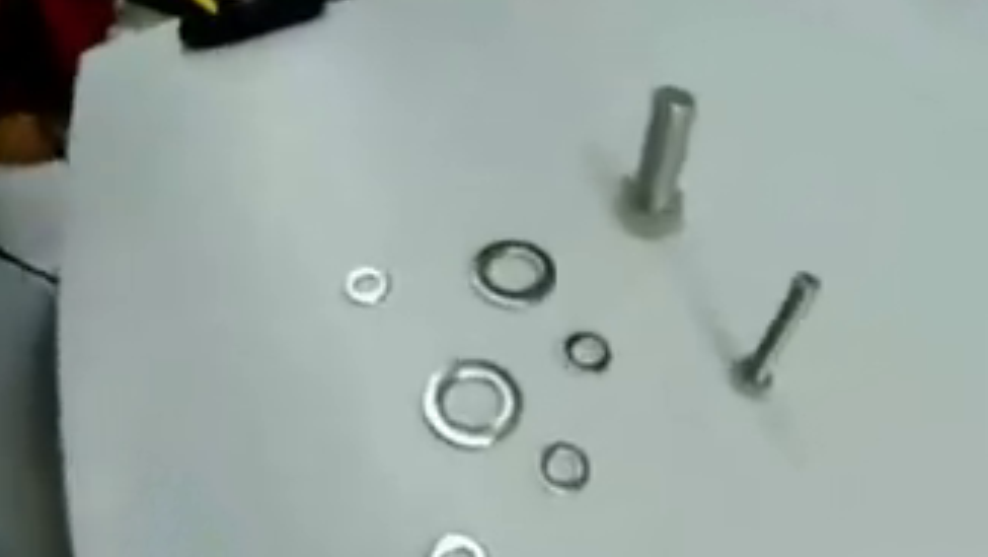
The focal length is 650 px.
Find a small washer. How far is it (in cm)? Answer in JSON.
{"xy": [509, 251], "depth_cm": 26.8}
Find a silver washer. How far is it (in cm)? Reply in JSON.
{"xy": [466, 372], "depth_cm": 23.3}
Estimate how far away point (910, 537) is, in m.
0.18
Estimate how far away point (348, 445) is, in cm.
21.8
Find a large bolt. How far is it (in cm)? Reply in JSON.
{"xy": [649, 196], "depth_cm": 26.1}
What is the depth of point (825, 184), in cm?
29.3
